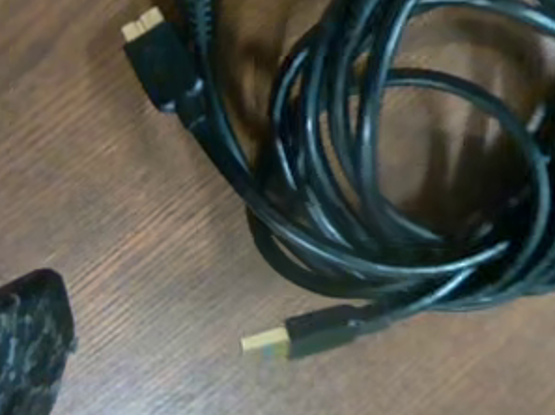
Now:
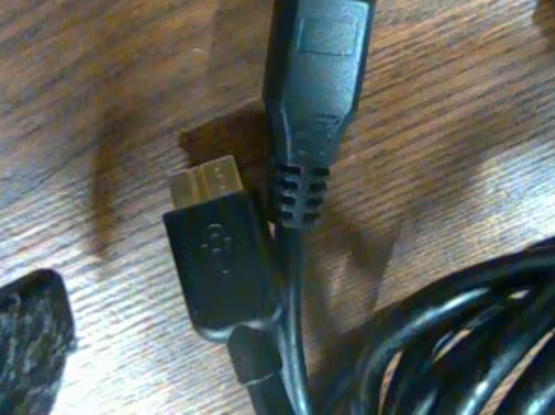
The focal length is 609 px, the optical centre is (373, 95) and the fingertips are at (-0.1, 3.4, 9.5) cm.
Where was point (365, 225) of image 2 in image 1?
[256, 36]
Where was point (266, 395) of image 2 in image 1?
[204, 131]
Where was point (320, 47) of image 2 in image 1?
out of view
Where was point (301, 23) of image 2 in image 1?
out of view
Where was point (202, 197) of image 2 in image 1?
[144, 31]
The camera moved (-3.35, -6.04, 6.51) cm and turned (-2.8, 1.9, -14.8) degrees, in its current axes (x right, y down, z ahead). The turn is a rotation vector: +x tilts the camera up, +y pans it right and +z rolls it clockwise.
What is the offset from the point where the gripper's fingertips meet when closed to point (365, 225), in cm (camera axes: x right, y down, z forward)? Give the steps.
Match in image 1: (256, 36)
Lens distortion: small
With the camera's turn undone = (256, 36) rotated by (2.8, -1.9, 14.8) degrees = (257, -25)
Parallax in y = -25 − 225 = -250 px
Pixels from centre = -25 − 95 = -120 px
Depth = (focal length × move down − pixels from centre × move ahead) ÷ parallax = (609 × (-6.04) − (-120) × 6.51) ÷ (-250) = (-3678.36 − (-781.2)) ÷ (-250) = -2897.16 ÷ (-250) = 11.6 cm
Right of the camera = (x − centre x) × depth ÷ focal length = (365 − 373) × 11.6 ÷ 609 = -0.2 cm
Down from the camera = (y − centre y) × depth ÷ focal length = (225 − 95) × 11.6 ÷ 609 = 2.5 cm
Offset = (right, down, depth) − fingertips = (-0.2, 2.5, 11.6) − (-0.1, 3.4, 9.5) = (-0.1, -0.9, 2.1) cm
Would closing now pinch that exact spot? no
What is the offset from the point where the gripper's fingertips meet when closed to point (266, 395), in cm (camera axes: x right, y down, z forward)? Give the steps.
Match in image 1: (204, 131)
Lens distortion: small
With the camera's turn undone = (204, 131) rotated by (2.8, -1.9, 14.8) degrees = (182, 54)
Parallax in y = 54 − 395 = -341 px
Pixels from centre = 54 − 95 = -41 px
Depth = (focal length × move down − pixels from centre × move ahead) ÷ parallax = (609 × (-6.04) − (-41) × 6.51) ÷ (-341) = (-3678.36 − (-266.91)) ÷ (-341) = -3411.45 ÷ (-341) = 10.0 cm
Right of the camera = (x − centre x) × depth ÷ focal length = (266 − 373) × 10.0 ÷ 609 = -1.8 cm
Down from the camera = (y − centre y) × depth ÷ focal length = (395 − 95) × 10.0 ÷ 609 = 4.9 cm
Offset = (right, down, depth) − fingertips = (-1.8, 4.9, 10.0) − (-0.1, 3.4, 9.5) = (-1.7, 1.5, 0.5) cm
Would closing now pinch that exact spot? maybe
